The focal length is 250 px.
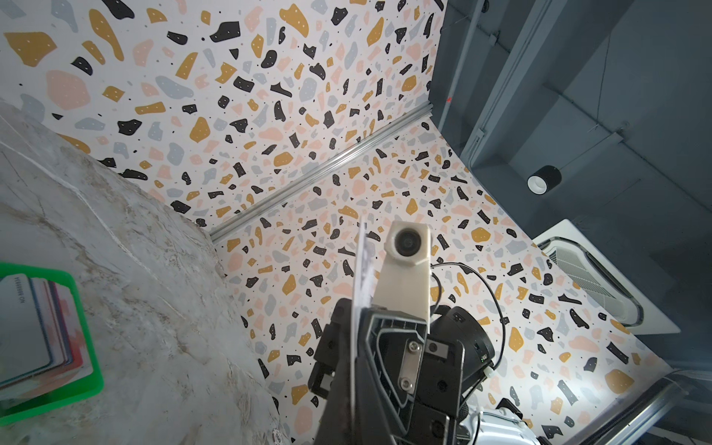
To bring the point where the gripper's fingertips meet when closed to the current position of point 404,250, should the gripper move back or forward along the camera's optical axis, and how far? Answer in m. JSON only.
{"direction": "forward", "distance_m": 0.104}

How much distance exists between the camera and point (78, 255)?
0.34m

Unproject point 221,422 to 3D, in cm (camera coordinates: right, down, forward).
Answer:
(-22.3, 30.7, 42.8)

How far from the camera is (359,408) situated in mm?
71

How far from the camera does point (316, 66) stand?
2.038ft

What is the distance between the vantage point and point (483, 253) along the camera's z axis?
2.639ft

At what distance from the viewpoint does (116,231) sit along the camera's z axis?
0.43 meters

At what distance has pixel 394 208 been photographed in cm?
87.2

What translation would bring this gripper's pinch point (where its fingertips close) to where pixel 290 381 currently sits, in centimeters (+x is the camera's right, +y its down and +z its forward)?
(-17.3, 34.5, 60.9)

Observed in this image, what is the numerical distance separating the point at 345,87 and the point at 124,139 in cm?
53.4

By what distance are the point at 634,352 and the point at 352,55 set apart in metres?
1.06

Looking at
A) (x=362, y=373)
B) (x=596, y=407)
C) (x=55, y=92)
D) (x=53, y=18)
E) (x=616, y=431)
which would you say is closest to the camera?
(x=362, y=373)

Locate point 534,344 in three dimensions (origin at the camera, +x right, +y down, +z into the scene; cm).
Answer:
(51.5, 29.7, 70.0)

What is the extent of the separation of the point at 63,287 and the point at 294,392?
0.58 m

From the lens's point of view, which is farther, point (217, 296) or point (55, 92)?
point (217, 296)

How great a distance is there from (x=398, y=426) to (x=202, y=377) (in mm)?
464

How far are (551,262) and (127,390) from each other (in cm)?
102.2

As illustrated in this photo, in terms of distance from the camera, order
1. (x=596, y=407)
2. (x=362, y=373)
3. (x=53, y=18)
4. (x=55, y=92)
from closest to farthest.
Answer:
(x=362, y=373), (x=53, y=18), (x=55, y=92), (x=596, y=407)

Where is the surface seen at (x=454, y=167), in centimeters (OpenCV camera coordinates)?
(37.7, -21.9, 91.6)

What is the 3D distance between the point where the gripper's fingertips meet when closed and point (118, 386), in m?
0.37

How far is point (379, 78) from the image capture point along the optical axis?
762mm

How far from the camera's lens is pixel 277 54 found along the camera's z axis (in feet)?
1.81

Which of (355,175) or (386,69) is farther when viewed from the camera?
(355,175)

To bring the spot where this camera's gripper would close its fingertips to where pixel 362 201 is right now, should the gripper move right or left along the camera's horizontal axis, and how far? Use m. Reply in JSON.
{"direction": "right", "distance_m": 0.039}

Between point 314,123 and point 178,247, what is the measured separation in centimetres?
47.8

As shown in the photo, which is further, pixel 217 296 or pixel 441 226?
pixel 441 226

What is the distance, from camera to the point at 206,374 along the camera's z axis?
45.5 cm
